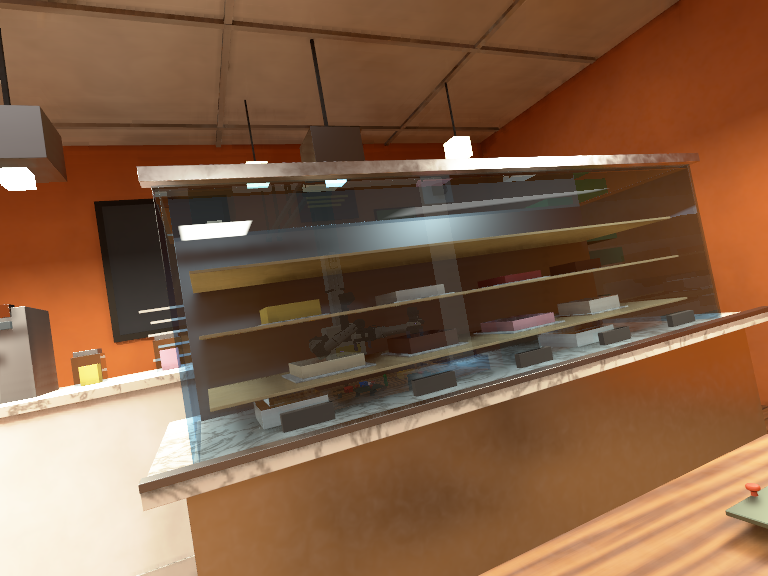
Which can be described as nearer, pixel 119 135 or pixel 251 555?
pixel 251 555

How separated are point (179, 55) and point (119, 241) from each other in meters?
1.92

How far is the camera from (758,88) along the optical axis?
3116 mm

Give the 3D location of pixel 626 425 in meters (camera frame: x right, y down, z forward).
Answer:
(1.128, 0.640, 2.010)

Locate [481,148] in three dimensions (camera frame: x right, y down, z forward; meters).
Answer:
(1.358, -1.943, 6.017)

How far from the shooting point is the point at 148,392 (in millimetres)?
2326

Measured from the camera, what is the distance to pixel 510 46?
3749mm

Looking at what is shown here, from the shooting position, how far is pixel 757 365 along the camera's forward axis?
336.2 centimetres

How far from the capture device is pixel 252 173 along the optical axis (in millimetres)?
1467

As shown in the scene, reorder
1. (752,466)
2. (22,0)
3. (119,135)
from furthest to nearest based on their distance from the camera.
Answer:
(119,135)
(22,0)
(752,466)

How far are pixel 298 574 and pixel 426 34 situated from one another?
3568 millimetres

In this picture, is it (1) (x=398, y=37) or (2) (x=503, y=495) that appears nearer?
(2) (x=503, y=495)

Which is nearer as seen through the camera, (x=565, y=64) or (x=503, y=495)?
(x=503, y=495)

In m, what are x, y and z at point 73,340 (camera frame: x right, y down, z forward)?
(-2.850, 0.482, 3.965)

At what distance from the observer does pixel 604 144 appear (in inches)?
168.96

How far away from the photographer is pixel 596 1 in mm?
3334

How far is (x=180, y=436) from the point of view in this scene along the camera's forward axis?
5.885 ft

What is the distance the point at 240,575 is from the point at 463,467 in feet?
2.75

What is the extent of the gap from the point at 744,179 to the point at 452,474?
3.33 m

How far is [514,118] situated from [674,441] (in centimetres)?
432.5

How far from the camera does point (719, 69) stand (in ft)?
10.89

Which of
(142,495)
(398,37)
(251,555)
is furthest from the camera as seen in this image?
(398,37)

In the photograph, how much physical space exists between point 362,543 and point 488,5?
137.42 inches
